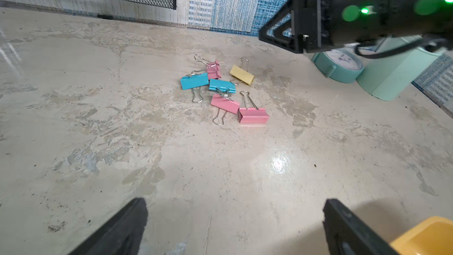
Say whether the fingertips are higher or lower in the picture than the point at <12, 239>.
higher
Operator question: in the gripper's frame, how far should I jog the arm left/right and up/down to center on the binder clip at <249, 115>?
right 2.2 cm, down 7.5 cm
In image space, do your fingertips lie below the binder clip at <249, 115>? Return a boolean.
true
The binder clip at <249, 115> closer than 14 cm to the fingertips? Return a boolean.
false
